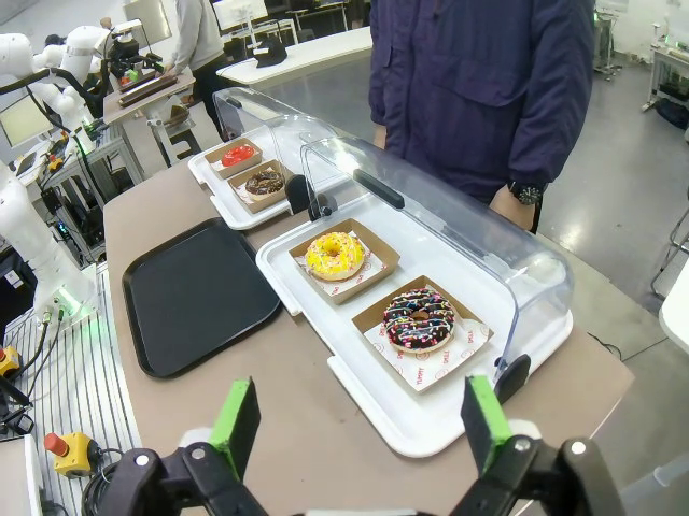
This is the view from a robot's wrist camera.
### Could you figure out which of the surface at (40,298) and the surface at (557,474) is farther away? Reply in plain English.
The surface at (40,298) is further away.

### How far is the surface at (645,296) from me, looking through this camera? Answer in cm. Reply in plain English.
Somewhere near 120.0 centimeters.

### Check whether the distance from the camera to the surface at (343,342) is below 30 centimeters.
No.

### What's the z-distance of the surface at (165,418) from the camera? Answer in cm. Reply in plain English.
The camera is 49.7 centimeters from the surface at (165,418).

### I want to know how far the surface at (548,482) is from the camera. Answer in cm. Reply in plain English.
It's about 7.8 centimeters away.

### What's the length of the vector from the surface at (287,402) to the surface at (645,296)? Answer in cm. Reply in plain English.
Straight line: 145.7 centimeters.

